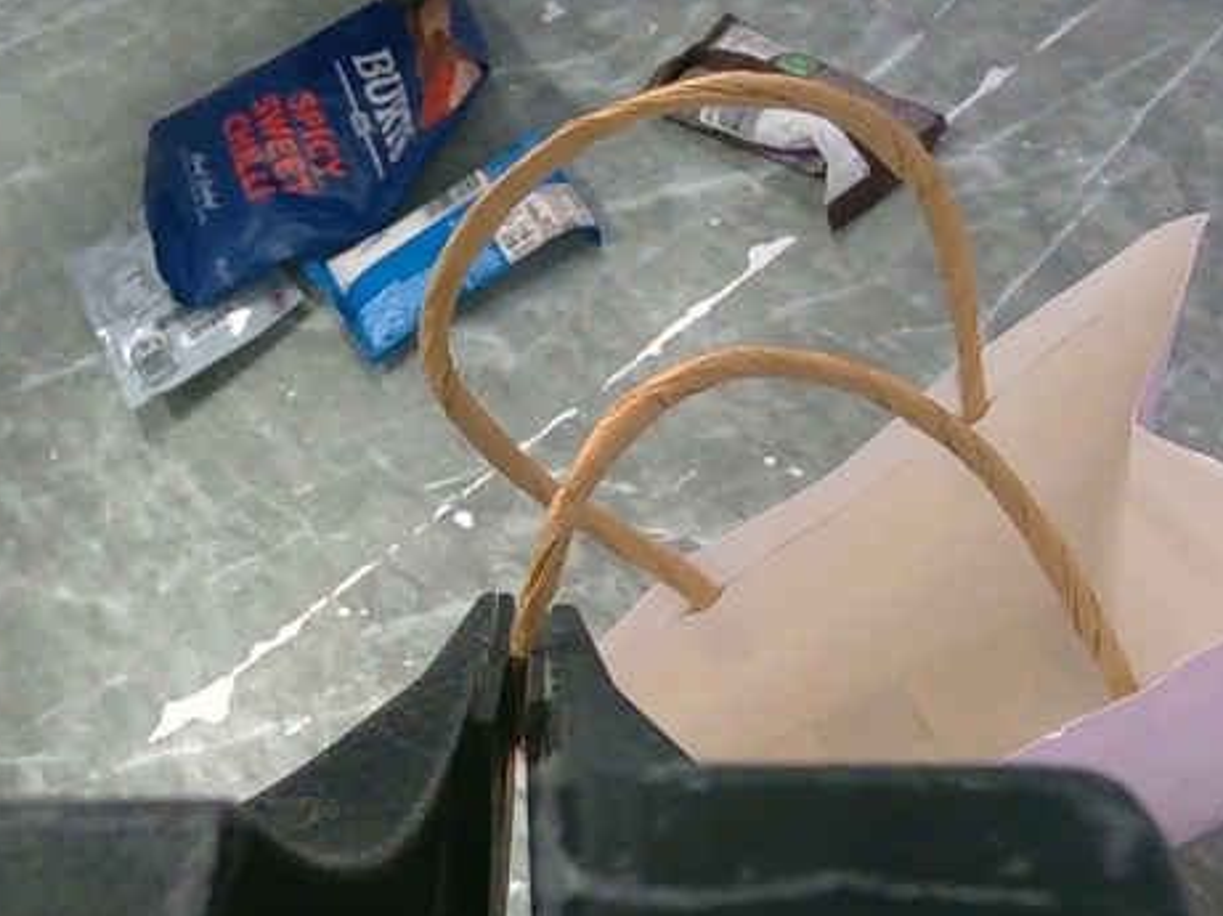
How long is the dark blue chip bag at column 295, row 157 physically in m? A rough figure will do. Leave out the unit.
0.17
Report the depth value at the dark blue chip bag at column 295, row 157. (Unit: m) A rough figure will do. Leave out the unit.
0.48
